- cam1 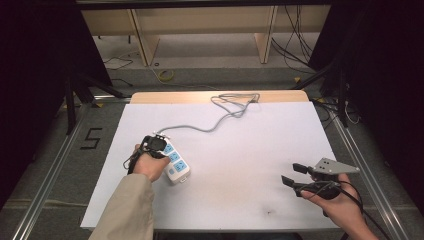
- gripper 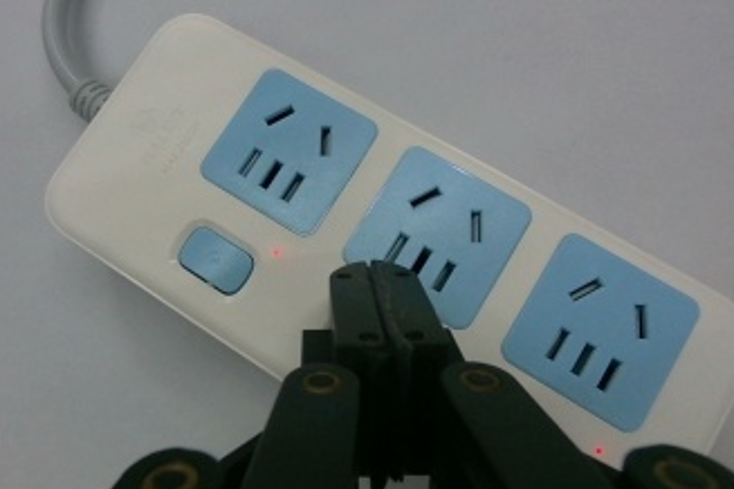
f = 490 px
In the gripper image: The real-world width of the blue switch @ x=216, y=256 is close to 1 cm.
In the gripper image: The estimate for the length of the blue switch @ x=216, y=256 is 2 cm.
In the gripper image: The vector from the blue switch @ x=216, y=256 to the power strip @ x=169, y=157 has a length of 3 cm.
